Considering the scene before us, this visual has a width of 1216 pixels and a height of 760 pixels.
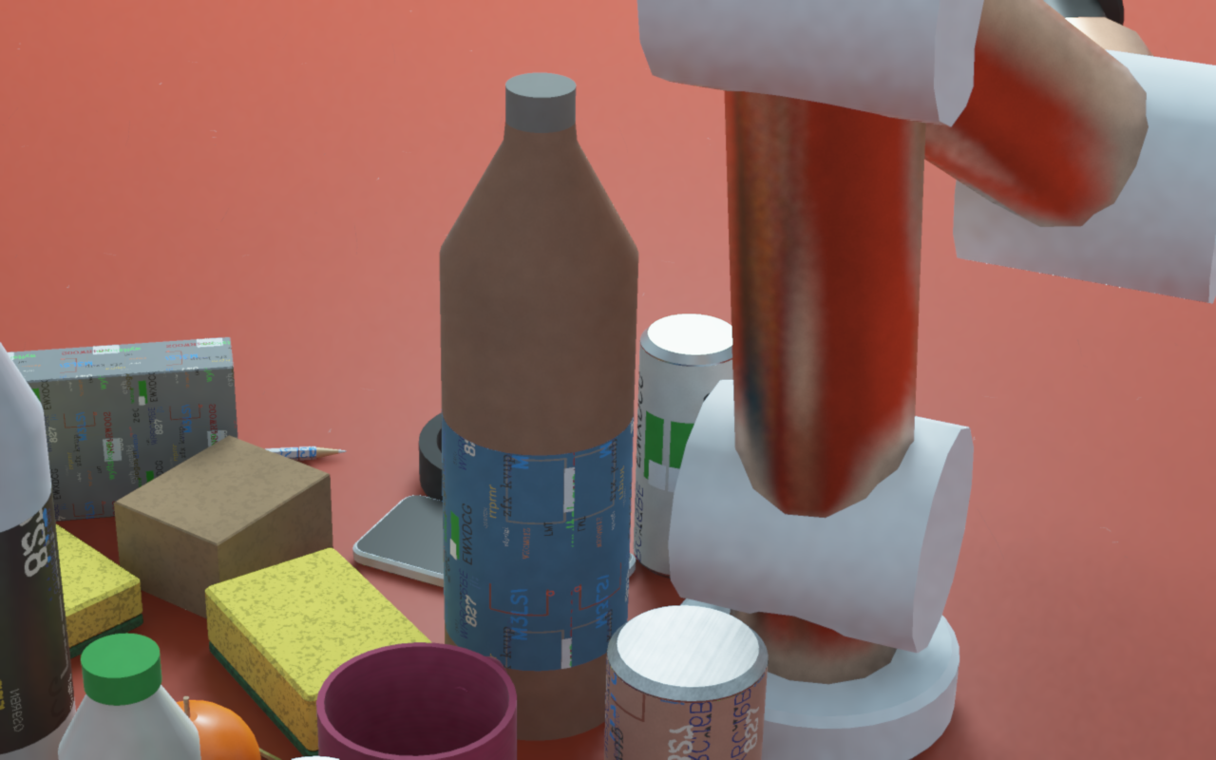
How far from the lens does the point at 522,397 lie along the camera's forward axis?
0.978 meters

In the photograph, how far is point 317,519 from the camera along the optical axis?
1184mm

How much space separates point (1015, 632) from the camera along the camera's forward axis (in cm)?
115.3

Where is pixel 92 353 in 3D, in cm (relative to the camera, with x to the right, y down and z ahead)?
(-27.7, -1.4, 121.3)

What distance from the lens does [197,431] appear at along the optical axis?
1217 mm

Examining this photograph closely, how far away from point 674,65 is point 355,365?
569mm

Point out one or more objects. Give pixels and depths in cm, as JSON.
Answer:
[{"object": "bottle", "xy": [539, 414], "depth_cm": 98.1}, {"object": "box", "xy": [221, 521], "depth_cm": 113.8}]

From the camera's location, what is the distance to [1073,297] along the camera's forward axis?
1504 mm

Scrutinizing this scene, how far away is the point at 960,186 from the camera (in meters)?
1.007

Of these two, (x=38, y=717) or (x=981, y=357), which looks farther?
(x=981, y=357)

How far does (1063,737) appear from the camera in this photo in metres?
1.075

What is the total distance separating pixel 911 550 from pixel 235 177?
81.3 centimetres

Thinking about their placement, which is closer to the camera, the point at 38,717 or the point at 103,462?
the point at 38,717

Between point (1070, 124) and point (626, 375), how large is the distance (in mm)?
221

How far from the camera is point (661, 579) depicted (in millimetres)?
1190

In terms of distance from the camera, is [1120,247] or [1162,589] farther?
[1162,589]

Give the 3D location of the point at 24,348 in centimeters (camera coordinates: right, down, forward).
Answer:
(-36.4, -2.0, 140.7)

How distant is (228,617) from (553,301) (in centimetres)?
25.3
